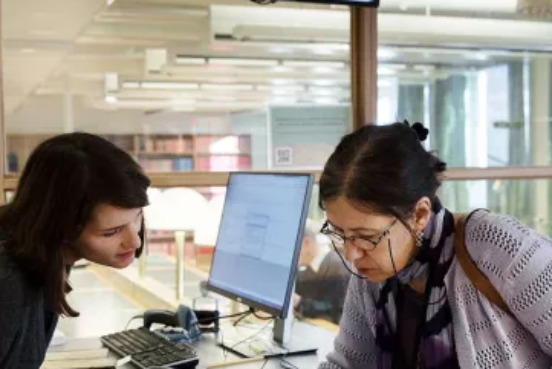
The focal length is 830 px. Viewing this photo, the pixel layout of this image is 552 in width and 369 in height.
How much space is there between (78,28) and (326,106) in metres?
1.70

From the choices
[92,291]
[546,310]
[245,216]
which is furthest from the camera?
[92,291]

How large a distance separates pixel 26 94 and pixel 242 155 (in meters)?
5.19

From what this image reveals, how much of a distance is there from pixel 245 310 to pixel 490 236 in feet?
5.06

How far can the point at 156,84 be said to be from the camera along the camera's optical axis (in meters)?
8.37

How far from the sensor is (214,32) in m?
3.98

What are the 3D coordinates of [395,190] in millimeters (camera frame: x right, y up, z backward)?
(202, -11, -1402)

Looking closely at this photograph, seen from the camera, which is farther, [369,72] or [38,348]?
[369,72]

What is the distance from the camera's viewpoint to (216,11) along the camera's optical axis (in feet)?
12.3

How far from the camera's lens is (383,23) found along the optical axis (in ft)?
10.3

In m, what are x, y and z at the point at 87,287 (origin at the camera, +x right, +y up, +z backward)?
(-1.06, -0.58, -4.69)

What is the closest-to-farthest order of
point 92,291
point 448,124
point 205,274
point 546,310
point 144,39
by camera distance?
1. point 546,310
2. point 205,274
3. point 448,124
4. point 92,291
5. point 144,39

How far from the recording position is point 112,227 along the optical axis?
1.50m

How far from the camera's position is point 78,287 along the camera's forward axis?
481 centimetres

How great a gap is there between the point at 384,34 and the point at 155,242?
4.05 feet

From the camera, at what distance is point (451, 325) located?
1.43 meters

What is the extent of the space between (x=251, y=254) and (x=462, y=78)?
6.08 ft

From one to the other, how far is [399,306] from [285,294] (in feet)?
1.75

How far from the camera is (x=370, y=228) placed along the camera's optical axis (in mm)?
1428

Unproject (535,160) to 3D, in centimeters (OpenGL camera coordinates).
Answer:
(107, 10, -341)

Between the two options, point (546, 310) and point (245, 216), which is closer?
point (546, 310)

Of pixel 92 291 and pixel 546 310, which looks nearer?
pixel 546 310

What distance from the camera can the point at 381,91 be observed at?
10.1 feet
